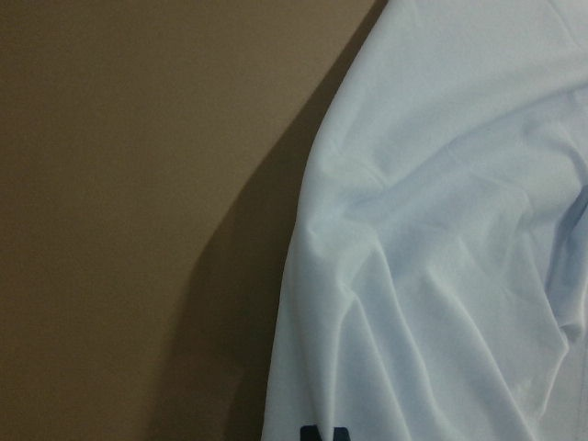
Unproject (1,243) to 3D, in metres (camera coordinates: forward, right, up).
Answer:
(0.145, -0.100, -0.007)

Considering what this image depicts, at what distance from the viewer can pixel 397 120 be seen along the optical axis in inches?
9.11

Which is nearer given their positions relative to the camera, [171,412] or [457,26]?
[171,412]

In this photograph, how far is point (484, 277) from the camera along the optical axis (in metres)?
0.260

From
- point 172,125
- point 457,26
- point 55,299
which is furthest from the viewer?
point 457,26

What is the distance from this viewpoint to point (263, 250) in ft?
0.633

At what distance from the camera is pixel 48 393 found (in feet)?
0.490

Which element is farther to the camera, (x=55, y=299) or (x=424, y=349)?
(x=424, y=349)

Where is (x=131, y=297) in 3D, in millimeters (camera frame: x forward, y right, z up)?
(165, -63, -29)

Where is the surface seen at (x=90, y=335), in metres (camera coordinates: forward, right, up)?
(0.157, -0.075, -0.042)

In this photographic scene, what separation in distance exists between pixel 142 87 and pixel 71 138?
3.4 cm

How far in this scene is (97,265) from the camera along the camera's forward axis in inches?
6.28

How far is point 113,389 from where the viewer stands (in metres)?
0.160

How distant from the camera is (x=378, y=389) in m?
0.186

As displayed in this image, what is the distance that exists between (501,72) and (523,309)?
154mm

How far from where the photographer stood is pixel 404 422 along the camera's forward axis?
0.649ft

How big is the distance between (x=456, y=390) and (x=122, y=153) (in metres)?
0.216

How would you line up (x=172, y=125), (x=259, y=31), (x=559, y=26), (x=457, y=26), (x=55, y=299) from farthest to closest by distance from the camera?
1. (x=559, y=26)
2. (x=457, y=26)
3. (x=259, y=31)
4. (x=172, y=125)
5. (x=55, y=299)

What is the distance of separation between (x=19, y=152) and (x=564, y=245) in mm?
326

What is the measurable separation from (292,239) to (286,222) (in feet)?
0.041

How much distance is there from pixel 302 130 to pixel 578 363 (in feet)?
0.869

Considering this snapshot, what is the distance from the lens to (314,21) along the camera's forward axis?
0.213 meters

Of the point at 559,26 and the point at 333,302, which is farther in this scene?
the point at 559,26
